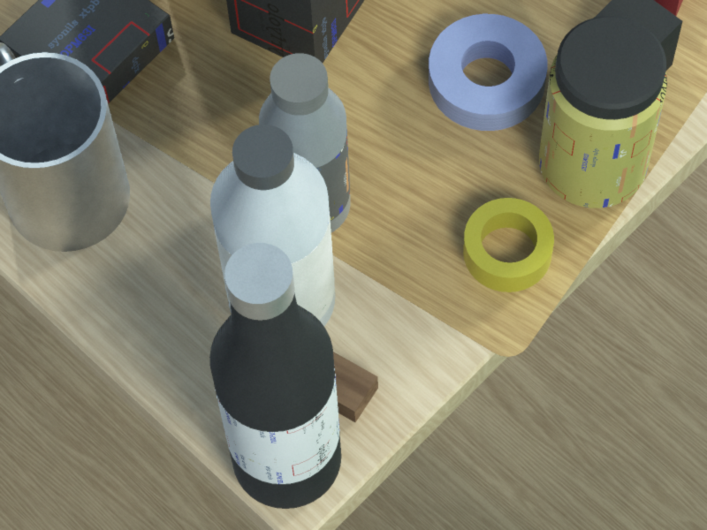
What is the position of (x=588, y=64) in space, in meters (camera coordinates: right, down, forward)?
(0.125, -0.107, 1.020)

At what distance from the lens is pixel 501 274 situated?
1.074 metres

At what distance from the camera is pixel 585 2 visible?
1.175 meters

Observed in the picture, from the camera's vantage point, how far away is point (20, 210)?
1.073 m

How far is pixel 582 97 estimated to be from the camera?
1.013 meters

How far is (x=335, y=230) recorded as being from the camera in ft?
3.640

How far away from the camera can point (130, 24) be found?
114.3 cm

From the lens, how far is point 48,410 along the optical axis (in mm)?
2061

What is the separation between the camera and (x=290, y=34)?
3.713 ft

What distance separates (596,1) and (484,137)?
119 mm

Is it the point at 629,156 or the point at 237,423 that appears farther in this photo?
the point at 629,156

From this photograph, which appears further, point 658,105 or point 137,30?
point 137,30

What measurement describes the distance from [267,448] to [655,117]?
28.1 cm

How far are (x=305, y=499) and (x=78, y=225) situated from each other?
20.4 centimetres

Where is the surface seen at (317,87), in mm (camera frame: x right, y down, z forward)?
(-19, -92, 991)

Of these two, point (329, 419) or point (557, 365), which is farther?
point (557, 365)

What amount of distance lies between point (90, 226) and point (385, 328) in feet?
0.583
